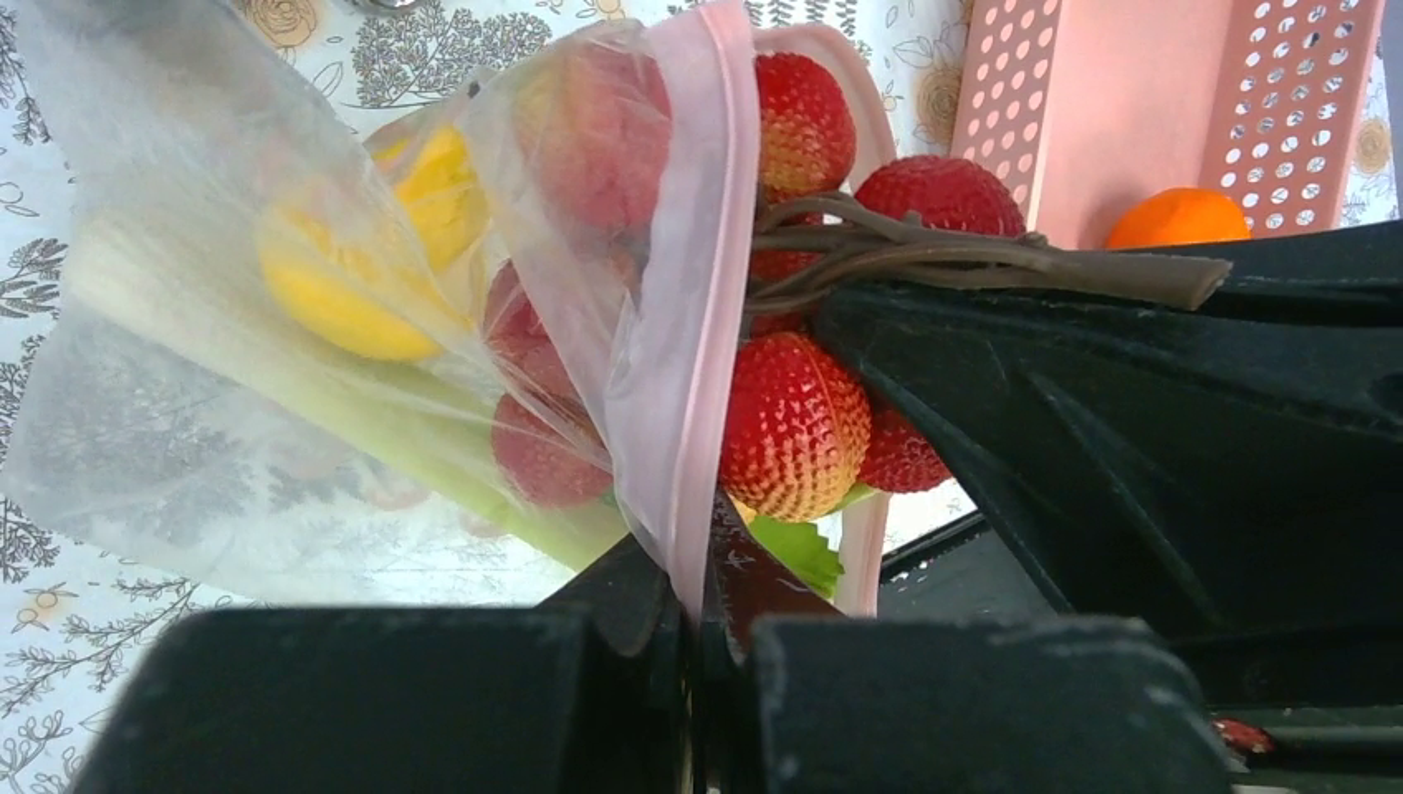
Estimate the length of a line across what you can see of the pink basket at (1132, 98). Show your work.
True size ~ 21.8 cm
Edge pixels: (957, 124), (1355, 124)
Size in pixels = 1355 - 957 = 398 px
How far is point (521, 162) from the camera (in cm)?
15.6
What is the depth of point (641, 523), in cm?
10.4
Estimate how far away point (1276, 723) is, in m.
0.099
